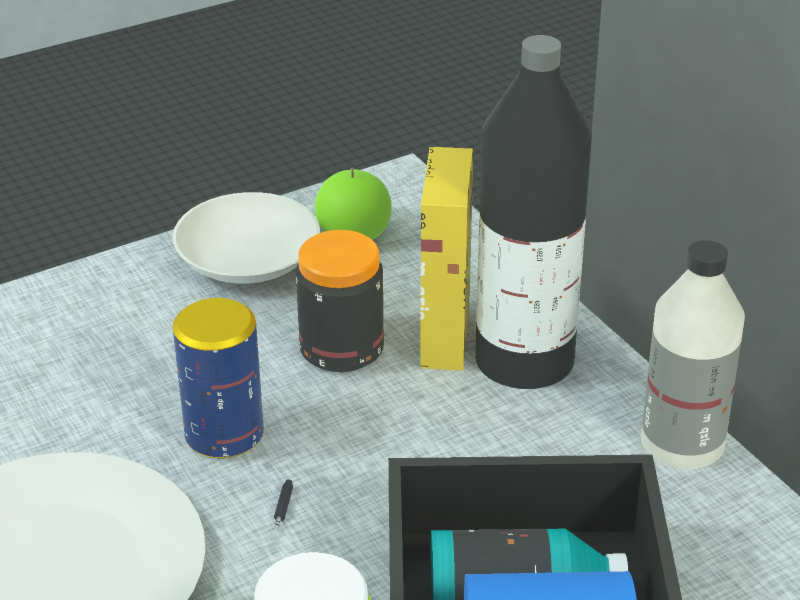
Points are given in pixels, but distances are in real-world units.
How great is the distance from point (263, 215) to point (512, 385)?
33.8 centimetres

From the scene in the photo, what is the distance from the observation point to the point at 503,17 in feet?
11.61

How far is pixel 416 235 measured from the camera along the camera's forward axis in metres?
1.60

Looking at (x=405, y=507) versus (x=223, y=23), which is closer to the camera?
(x=405, y=507)

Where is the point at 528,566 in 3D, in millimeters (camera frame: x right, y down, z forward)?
(91, 189, 1160)

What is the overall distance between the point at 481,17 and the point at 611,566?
8.172ft

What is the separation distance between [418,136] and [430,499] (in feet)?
6.41

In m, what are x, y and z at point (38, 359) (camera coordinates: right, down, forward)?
(-0.321, 0.053, 1.452)

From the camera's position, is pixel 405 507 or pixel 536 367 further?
pixel 536 367

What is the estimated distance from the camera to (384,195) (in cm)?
156.3

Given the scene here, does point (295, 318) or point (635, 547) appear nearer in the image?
point (635, 547)

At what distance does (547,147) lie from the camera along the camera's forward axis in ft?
4.18

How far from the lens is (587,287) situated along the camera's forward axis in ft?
6.50

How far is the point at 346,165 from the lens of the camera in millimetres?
3065

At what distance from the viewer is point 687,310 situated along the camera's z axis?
1.25 metres

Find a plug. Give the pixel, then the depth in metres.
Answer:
[283, 503], 1.293 metres

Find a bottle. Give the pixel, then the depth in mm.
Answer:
[509, 556], 1164 mm

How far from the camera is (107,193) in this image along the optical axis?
2992 millimetres

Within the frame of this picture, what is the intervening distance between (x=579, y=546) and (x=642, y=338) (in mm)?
759
